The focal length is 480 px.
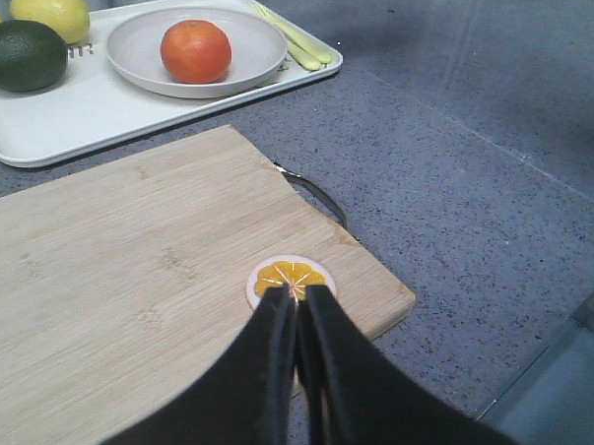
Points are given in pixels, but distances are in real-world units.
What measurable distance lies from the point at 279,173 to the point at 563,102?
1.144 feet

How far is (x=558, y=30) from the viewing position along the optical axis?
2.214 feet

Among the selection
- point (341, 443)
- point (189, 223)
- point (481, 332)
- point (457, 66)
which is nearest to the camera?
point (341, 443)

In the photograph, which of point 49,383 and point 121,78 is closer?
point 49,383

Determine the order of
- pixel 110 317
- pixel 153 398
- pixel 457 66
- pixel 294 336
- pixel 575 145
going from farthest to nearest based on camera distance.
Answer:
pixel 457 66 → pixel 575 145 → pixel 110 317 → pixel 153 398 → pixel 294 336

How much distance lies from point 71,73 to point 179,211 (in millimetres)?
269

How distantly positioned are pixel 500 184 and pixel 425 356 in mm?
196

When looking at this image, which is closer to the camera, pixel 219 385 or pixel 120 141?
pixel 219 385

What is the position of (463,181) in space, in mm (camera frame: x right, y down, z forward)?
(147, -36, 426)

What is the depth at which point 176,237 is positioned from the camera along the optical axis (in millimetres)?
343

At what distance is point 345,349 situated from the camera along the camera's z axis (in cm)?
8.9

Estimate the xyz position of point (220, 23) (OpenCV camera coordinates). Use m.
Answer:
(-0.098, -0.255, 0.612)

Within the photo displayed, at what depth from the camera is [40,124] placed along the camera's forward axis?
17.63 inches

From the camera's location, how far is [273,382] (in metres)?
0.08

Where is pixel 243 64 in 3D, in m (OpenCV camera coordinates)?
(-0.062, -0.184, 0.558)

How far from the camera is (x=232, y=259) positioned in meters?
0.33

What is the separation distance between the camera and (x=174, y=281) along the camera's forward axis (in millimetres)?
317

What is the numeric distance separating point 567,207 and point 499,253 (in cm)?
9.2

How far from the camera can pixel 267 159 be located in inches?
16.12

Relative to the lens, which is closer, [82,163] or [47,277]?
[47,277]

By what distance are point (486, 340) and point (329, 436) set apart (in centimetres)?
27.0

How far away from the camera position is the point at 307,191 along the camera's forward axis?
40.2cm

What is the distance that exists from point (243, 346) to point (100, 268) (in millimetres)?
260
